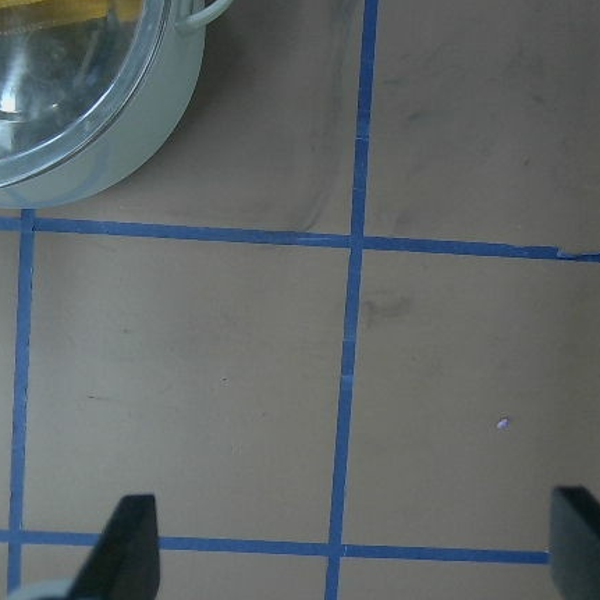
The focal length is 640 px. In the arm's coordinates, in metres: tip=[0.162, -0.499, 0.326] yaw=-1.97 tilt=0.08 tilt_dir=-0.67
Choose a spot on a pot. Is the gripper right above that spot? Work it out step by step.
Pot: at (24, 106)
Spot straight below the gripper: (309, 338)
Offset right in the picture ≈ -0.188 m
Offset up in the picture ≈ 0.162 m
Picture right, in the arm's axes = (cos(yaw), sin(yaw)) = (cos(-1.97), sin(-1.97)) = (-0.389, -0.921)
Picture up, in the arm's axes = (-sin(yaw), cos(yaw)) = (0.921, -0.389)
Move = offset right × picture right + offset up × picture up = -0.188 × (-0.389, -0.921) + 0.162 × (0.921, -0.389) = (0.222, 0.110) m
Target = tip + move = (0.162, -0.499) + (0.222, 0.110) = (0.384, -0.389) m
Distance to move = √(0.222² + 0.110²) = 0.248 m
Lined up (within 0.02 m)? 0.248 ≥ 0.02, so no
